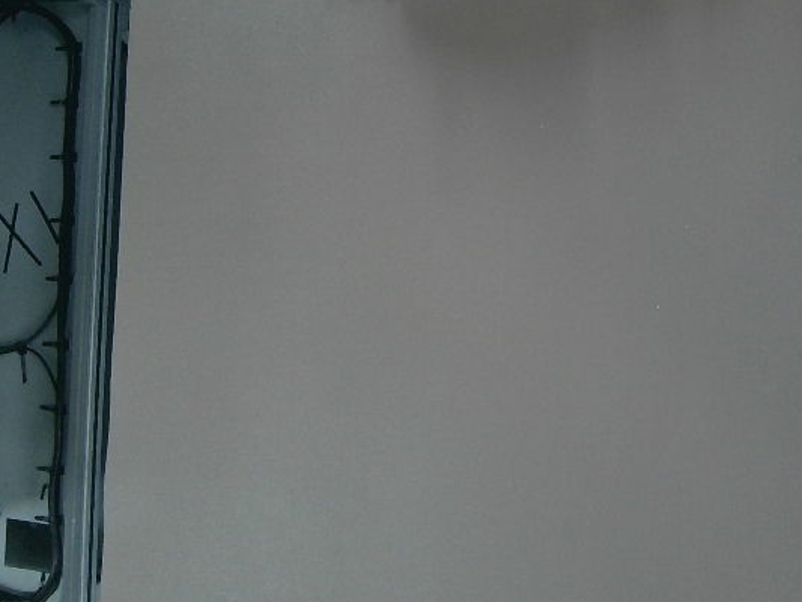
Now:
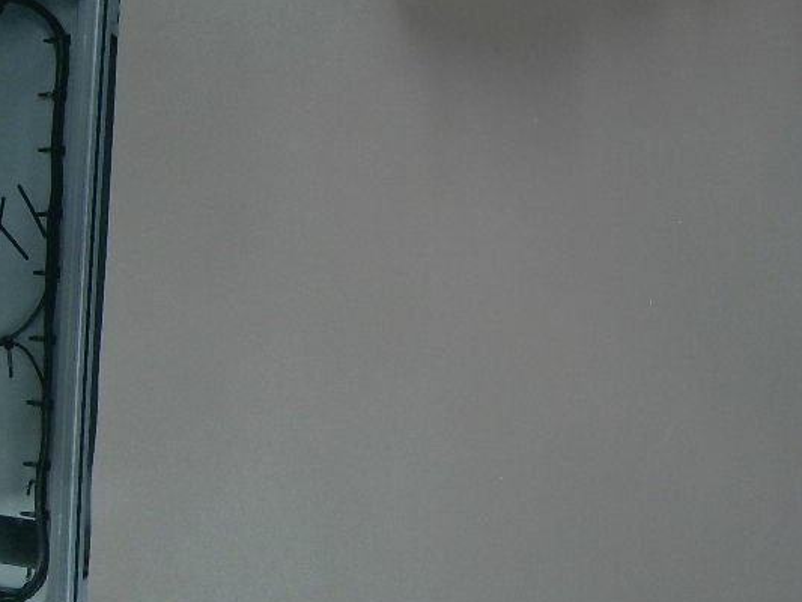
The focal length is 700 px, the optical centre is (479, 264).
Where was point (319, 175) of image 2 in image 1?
[327, 181]
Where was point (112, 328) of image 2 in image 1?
[123, 334]
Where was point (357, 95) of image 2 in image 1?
[364, 102]
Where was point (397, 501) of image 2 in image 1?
[406, 505]
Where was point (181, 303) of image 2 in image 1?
[191, 309]
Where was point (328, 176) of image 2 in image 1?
[336, 183]
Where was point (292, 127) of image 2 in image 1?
[300, 134]
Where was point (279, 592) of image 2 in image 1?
[289, 595]
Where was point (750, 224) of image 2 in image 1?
[756, 228]
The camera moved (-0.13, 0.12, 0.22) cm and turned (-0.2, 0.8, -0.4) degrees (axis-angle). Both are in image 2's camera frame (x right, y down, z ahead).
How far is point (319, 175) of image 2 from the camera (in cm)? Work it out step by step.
In image 1: (327, 181)
Lens distortion: small
Without the rotation = (327, 181) rotated by (0.2, -0.8, 0.4) degrees = (317, 177)
Shift in x = 317 - 319 = -2 px, too small to triangulate
Depth by eye ~ 41.4 cm
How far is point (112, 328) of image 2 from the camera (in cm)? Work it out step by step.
In image 1: (123, 334)
Lens distortion: small
Without the rotation = (123, 334) rotated by (0.2, -0.8, 0.4) degrees = (110, 329)
Shift in x = 110 - 112 = -2 px, too small to triangulate
Depth by eye ~ 43.5 cm
